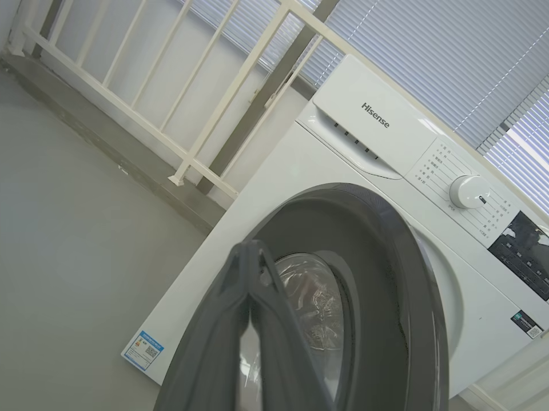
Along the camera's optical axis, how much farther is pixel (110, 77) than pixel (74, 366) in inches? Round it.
Approximately 23 inches

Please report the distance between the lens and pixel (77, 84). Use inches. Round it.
Approximately 46 inches

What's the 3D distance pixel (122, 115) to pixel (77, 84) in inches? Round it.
Approximately 10 inches

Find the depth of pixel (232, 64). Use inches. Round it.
Approximately 43 inches

